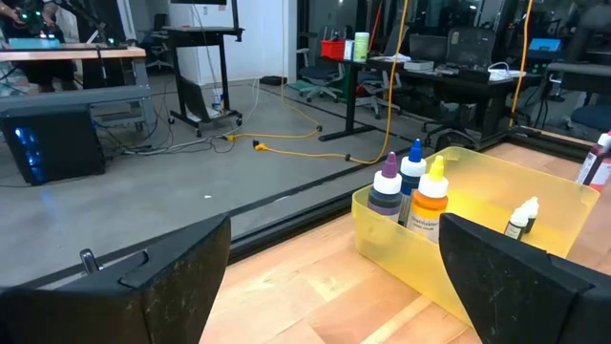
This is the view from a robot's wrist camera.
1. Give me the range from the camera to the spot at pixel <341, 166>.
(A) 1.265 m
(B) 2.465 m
(B) 2.465 m
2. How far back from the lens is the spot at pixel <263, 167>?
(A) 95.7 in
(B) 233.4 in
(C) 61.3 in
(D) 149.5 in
(A) 95.7 in
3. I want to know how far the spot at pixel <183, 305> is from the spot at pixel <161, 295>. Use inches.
0.4 in
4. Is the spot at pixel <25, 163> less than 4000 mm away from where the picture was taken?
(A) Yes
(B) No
(A) Yes
